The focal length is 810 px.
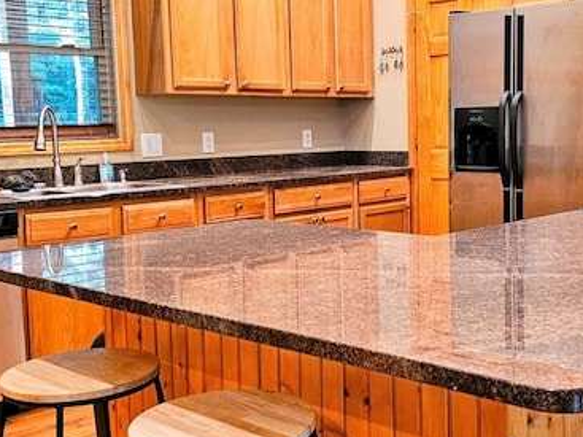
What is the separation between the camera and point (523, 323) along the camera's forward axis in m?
1.24

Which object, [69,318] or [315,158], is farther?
[315,158]

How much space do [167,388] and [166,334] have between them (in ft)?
0.45

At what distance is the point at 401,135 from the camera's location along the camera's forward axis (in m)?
5.23

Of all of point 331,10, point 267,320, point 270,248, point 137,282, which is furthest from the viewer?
point 331,10

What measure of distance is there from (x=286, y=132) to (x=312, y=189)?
31.7 inches

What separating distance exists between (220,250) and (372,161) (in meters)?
3.46

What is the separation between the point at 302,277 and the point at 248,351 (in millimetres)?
288

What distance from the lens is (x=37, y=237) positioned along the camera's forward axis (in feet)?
11.1

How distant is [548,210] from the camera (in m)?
3.80

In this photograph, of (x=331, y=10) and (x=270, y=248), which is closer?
(x=270, y=248)

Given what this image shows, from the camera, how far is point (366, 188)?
484 centimetres

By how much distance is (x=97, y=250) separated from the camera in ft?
7.04

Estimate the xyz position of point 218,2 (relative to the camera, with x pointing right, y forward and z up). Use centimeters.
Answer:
(-39, 436, 117)

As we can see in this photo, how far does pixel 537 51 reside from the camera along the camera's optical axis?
3.75 m

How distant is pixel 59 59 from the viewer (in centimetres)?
411

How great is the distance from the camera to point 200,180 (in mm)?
4303

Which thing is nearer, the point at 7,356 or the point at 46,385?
the point at 46,385

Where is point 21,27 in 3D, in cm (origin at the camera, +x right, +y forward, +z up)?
(-131, 396, 93)

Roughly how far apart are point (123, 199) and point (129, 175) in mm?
717

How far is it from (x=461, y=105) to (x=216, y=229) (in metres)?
2.04

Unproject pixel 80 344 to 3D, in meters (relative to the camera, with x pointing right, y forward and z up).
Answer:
(-0.93, 3.60, -0.55)

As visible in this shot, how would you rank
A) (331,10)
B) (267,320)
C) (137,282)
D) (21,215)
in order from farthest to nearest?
(331,10)
(21,215)
(137,282)
(267,320)
